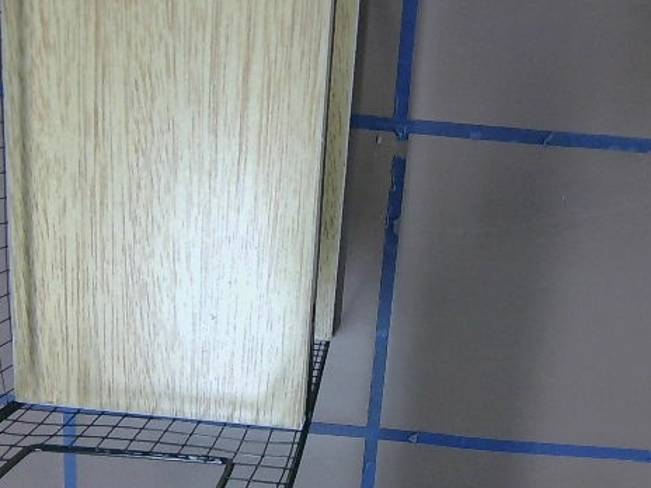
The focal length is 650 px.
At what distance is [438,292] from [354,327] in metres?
0.069

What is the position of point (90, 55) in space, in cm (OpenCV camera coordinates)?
(-10.9, -8.7, 31.5)

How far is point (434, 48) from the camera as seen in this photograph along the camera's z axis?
1.483 feet

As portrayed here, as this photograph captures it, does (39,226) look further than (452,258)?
No

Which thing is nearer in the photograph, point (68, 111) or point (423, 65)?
point (68, 111)

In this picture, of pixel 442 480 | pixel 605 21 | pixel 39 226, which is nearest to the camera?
pixel 39 226

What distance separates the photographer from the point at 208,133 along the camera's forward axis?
0.320m

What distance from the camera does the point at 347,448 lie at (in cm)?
51.1

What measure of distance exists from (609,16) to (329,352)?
31.3 centimetres

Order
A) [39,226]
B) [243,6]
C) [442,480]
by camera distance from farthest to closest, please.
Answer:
[442,480], [39,226], [243,6]

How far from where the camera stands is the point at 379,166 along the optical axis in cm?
46.9

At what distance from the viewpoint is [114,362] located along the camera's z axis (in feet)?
1.155

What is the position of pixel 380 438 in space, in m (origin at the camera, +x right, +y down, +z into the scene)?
(0.044, 0.154, 0.507)

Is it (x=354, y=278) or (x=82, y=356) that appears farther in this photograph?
(x=354, y=278)

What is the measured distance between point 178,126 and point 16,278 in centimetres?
12.8

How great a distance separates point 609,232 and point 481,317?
112 mm

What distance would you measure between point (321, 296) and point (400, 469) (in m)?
0.165

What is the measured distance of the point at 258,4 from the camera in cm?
31.1

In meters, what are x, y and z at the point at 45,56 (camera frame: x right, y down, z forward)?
(-0.132, -0.089, 0.323)

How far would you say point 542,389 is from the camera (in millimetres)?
489

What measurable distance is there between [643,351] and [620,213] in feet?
0.357

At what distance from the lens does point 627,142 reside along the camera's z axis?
45.1 centimetres

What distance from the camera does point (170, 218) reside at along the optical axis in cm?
32.6
